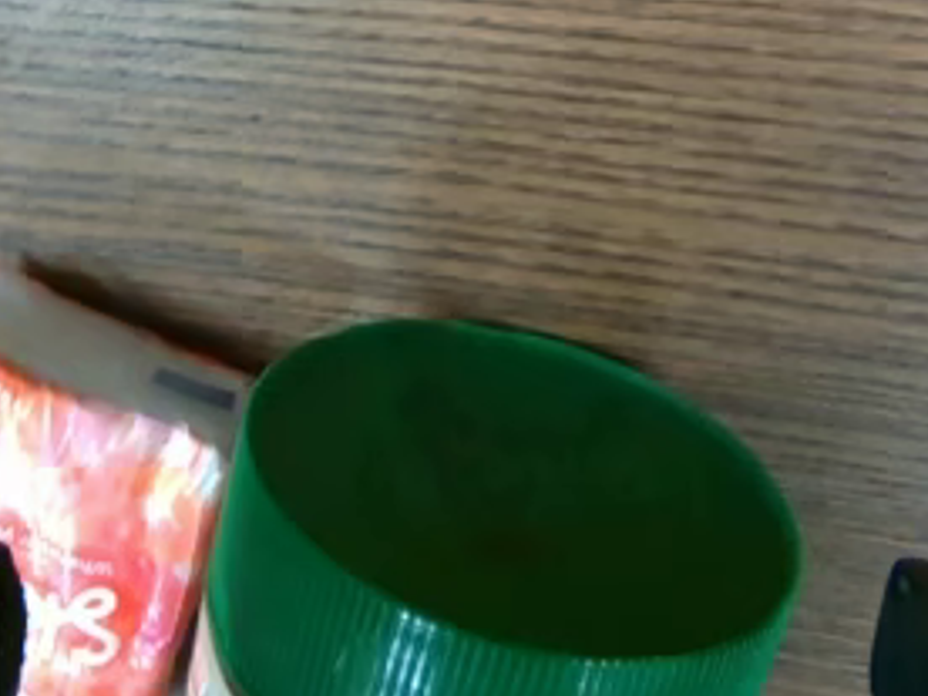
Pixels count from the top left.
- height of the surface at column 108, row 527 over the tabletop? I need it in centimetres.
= 3.1
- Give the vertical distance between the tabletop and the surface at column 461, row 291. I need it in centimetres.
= 0.0
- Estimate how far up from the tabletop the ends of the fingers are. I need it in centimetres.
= 6.7
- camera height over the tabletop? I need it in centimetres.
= 14.6
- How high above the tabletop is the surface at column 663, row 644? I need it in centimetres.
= 6.0
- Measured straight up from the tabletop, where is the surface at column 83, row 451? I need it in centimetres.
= 3.0
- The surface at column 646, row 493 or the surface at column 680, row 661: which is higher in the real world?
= surface at column 680, row 661
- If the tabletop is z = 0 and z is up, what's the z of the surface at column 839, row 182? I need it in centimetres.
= 0.0
